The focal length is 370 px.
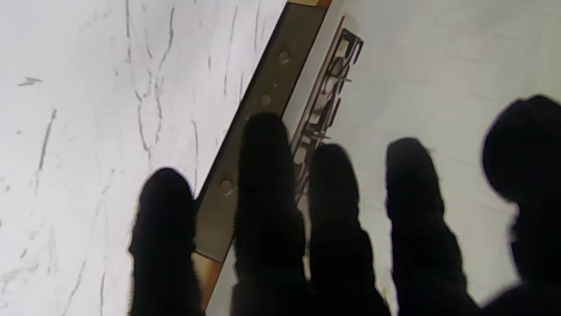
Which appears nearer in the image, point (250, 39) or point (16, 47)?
point (16, 47)

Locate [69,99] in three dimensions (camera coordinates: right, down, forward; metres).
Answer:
(-0.140, -0.039, 0.251)

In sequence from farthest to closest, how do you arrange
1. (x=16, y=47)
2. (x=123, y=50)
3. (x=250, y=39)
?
1. (x=250, y=39)
2. (x=123, y=50)
3. (x=16, y=47)

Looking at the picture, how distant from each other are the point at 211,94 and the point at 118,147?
6.27 inches

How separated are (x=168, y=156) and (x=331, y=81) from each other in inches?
11.61

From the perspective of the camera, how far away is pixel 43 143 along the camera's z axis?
241 millimetres

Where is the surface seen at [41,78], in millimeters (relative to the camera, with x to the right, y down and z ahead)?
(-143, -47, 226)

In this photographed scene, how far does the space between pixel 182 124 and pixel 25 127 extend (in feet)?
0.634

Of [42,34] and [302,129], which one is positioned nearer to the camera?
[42,34]

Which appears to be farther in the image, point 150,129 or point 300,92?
point 300,92

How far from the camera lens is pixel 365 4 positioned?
61.0 centimetres

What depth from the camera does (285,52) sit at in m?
0.627

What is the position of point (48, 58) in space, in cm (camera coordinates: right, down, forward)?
(-13.9, -5.9, 22.7)

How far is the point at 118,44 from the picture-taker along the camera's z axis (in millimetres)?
279

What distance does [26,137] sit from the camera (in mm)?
229

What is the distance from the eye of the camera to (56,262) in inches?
11.39

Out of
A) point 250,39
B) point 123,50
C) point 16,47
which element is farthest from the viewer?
point 250,39

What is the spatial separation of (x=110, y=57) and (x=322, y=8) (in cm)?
43.9

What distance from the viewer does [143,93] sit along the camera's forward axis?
330 millimetres

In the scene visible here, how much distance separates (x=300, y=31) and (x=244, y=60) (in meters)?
0.187

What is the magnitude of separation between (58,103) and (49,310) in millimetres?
175

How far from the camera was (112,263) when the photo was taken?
1.208 feet

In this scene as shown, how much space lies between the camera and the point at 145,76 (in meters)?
0.326
